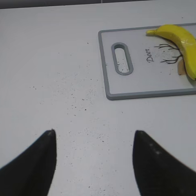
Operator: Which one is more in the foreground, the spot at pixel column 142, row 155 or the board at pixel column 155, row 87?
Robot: The spot at pixel column 142, row 155, by the look of it.
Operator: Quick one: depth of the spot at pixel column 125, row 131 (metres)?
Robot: 0.365 metres, roughly.
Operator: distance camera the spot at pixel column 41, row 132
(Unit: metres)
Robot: It's roughly 0.365 metres from the lens.
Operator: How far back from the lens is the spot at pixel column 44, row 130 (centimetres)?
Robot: Approximately 36.9 centimetres.
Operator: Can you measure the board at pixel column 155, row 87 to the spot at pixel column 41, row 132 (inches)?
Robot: 9.5 inches or so.
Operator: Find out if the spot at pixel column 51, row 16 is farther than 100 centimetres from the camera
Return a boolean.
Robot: false
